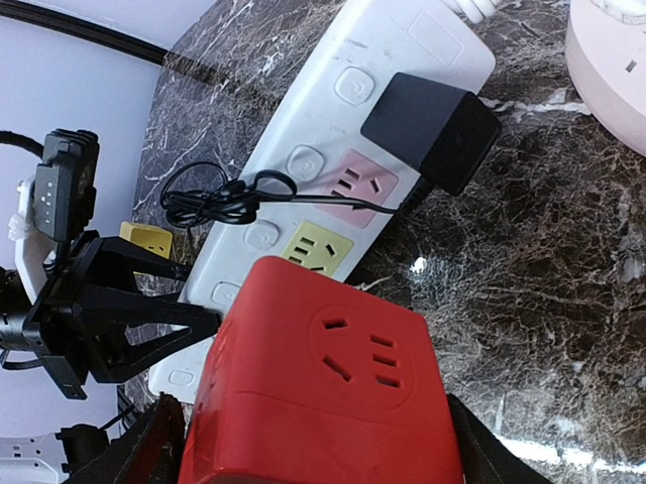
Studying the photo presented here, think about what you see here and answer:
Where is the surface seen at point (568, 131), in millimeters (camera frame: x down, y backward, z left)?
(-57, -137, -130)

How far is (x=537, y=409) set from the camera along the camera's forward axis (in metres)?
0.132

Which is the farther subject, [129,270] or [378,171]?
[129,270]

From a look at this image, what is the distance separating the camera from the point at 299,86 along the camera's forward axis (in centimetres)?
13.9

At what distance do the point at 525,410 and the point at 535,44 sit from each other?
20.0cm

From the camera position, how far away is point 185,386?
0.213 meters

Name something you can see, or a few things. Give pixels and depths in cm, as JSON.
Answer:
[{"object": "red plug", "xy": [323, 393], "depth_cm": 6.5}, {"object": "black adapter", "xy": [432, 129], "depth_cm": 10.6}]

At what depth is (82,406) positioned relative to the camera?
20.62 inches

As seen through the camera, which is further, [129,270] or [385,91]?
[129,270]

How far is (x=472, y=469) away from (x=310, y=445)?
40mm

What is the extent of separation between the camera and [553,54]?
0.463ft

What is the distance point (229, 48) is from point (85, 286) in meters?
0.374

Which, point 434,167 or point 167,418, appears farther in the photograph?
point 434,167

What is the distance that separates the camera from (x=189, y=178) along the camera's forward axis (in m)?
0.417

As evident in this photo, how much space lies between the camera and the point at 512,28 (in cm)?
15.9

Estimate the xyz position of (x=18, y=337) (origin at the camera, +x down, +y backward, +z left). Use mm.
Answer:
(58, -154, 182)

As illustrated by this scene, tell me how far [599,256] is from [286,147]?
154 mm

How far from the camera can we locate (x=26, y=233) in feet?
0.438
